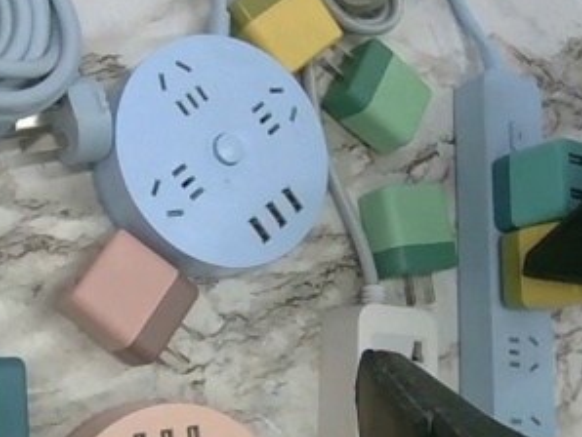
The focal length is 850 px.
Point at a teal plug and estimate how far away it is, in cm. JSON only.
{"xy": [377, 96], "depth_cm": 42.8}
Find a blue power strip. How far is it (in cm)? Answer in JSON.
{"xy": [498, 98], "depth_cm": 46.8}
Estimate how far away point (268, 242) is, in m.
0.38
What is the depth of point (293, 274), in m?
0.42
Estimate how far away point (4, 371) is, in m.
0.32
